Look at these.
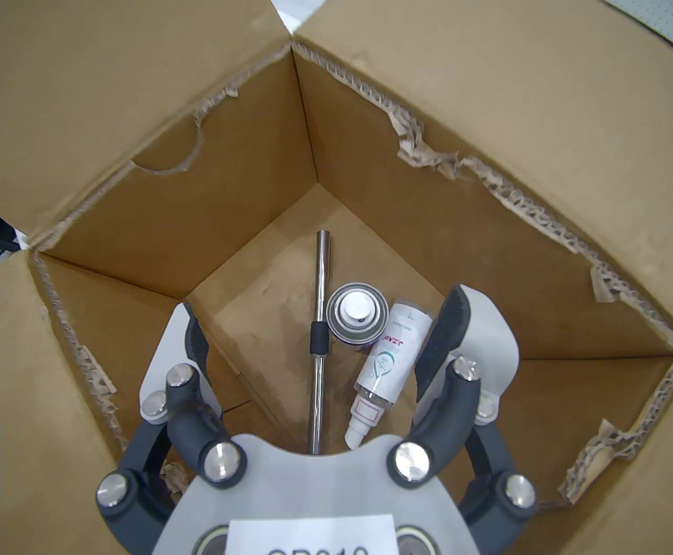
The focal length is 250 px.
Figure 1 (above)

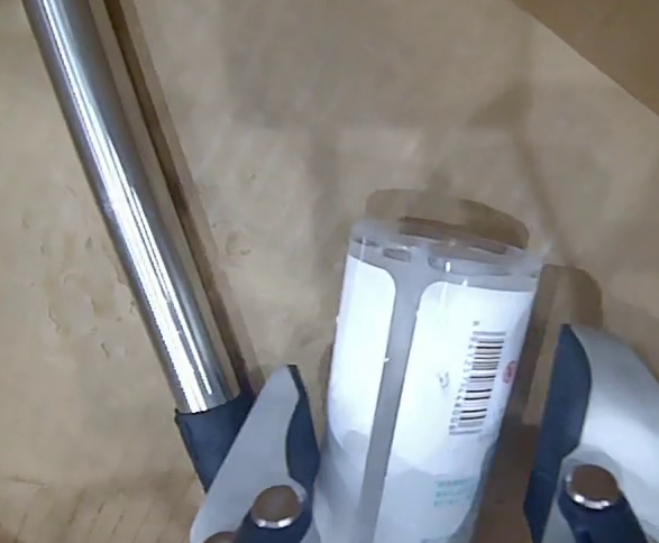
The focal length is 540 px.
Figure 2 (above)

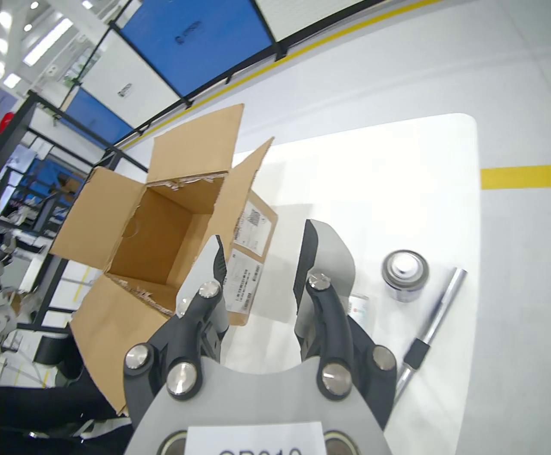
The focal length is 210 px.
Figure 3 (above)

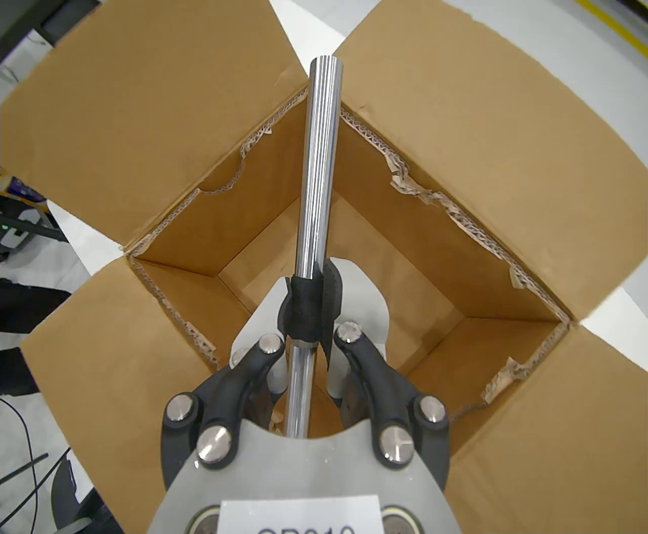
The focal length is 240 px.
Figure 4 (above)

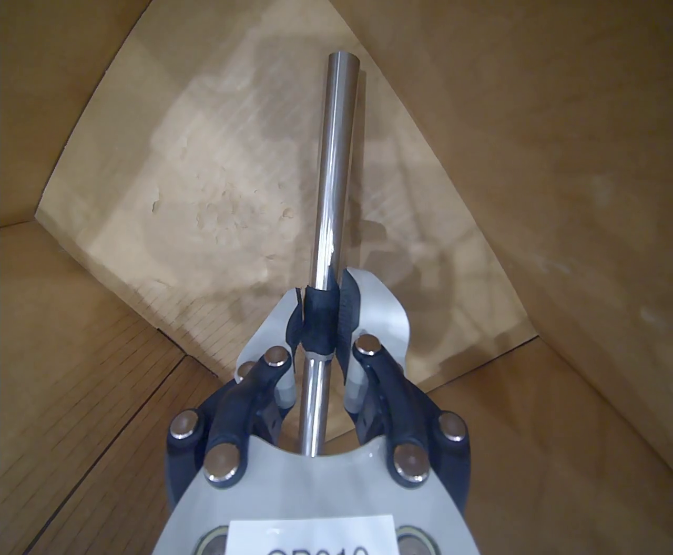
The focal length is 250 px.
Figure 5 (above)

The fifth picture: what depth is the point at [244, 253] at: Roughly 0.164 m
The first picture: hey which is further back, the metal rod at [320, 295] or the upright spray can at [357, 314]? The metal rod
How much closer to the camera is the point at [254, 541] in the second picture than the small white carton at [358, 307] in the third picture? 0.190 m
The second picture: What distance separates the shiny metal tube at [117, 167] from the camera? Roughly 0.136 m
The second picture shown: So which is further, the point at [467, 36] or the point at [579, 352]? The point at [467, 36]
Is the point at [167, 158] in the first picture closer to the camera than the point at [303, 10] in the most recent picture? Nope
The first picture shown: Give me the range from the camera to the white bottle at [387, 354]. Roughly 0.219 m
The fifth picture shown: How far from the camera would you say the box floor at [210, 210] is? Roughly 0.154 m
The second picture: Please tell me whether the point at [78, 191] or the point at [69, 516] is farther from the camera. The point at [69, 516]
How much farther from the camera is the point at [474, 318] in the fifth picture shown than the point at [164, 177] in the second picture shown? 0.022 m
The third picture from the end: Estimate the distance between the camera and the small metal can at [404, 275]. Roughly 0.210 m
